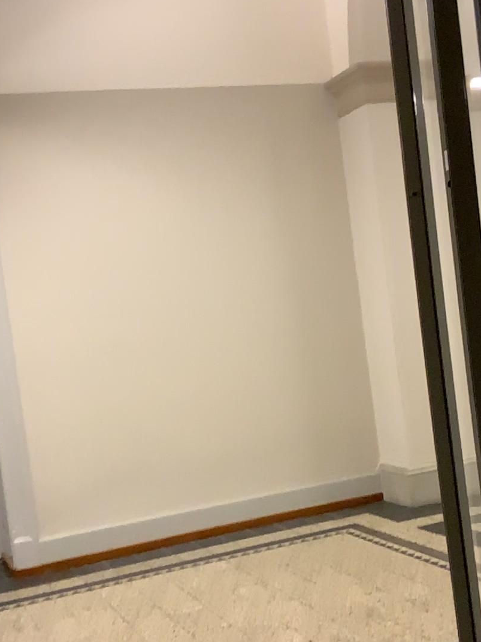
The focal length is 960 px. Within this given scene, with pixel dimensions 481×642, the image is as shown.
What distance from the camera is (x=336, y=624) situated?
427 centimetres

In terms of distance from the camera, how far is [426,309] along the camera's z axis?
2494mm

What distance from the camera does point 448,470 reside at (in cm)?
252

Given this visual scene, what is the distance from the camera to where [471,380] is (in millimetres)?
2470

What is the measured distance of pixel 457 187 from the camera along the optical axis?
240cm

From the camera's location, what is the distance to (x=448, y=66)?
7.99ft
